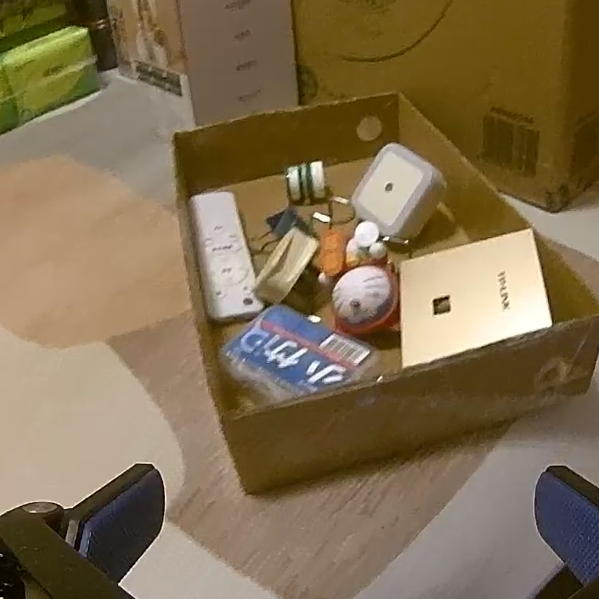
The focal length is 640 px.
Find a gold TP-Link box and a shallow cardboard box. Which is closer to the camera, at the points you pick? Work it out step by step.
Gold TP-Link box: pixel (471, 299), depth ≈ 36.8 cm
Shallow cardboard box: pixel (420, 405), depth ≈ 32.2 cm
Depths: 32.2 < 36.8
Closer: shallow cardboard box
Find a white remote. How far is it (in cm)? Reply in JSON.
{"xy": [223, 254], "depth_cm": 46.3}
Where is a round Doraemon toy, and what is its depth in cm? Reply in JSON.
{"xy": [365, 301], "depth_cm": 38.5}
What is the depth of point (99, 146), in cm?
66.5
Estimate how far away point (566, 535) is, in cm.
11.1
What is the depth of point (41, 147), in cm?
68.1
